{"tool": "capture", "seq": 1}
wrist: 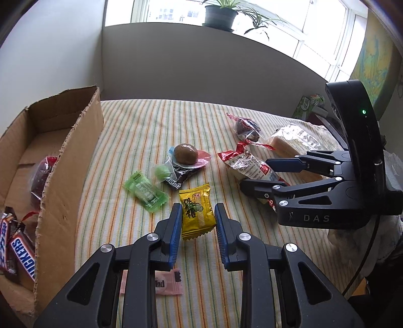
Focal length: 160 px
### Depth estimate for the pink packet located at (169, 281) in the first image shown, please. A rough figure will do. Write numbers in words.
Four inches.

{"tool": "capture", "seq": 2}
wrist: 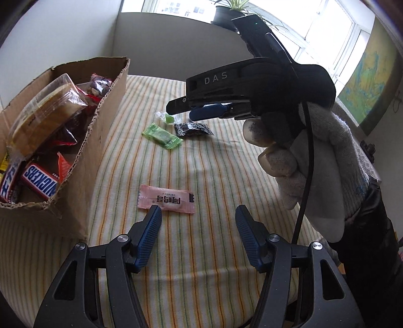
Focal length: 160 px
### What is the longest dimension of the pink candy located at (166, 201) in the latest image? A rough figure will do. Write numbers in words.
Two inches.

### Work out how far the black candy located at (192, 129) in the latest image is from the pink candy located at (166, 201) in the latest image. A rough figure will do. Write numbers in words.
Four inches.

